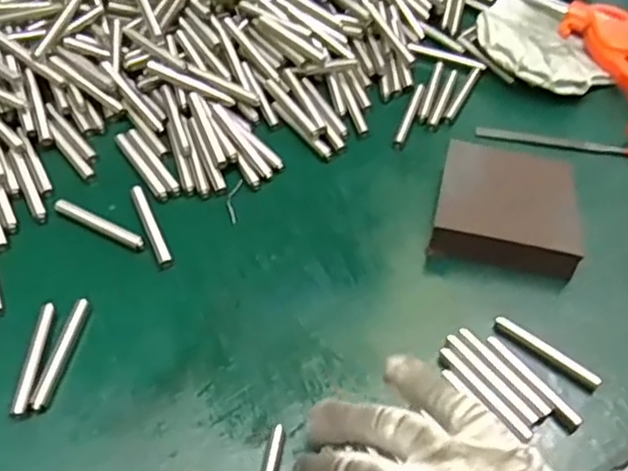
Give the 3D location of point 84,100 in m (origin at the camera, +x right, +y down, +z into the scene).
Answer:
(-0.147, -0.087, 0.436)

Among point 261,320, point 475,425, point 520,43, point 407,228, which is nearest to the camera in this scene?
point 475,425

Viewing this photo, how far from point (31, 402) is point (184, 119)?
194 millimetres

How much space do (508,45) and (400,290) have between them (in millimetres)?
204

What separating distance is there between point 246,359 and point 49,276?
119 mm

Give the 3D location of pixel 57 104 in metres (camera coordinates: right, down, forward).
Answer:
(-0.164, -0.084, 0.435)

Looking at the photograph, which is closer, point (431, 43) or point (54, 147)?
point (54, 147)

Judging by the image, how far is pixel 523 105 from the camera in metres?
0.470

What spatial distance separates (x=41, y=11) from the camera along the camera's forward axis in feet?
1.572

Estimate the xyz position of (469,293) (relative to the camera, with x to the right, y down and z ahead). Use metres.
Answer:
(0.086, 0.032, 0.362)

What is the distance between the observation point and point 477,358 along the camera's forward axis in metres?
0.330

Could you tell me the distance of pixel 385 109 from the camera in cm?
44.6

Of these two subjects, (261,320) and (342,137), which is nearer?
(261,320)

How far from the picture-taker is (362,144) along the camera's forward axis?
1.397ft

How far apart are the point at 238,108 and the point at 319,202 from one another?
3.58 inches

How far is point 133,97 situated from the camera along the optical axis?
0.436 m

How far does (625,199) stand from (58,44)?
0.373 m

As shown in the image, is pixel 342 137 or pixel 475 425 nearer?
pixel 475 425

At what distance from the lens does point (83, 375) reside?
0.331m

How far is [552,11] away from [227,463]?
1.347ft

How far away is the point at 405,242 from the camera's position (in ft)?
1.252

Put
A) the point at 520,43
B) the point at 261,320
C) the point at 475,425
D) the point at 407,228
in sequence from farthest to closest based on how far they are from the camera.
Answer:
the point at 520,43, the point at 407,228, the point at 261,320, the point at 475,425

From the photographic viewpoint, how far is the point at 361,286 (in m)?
0.362
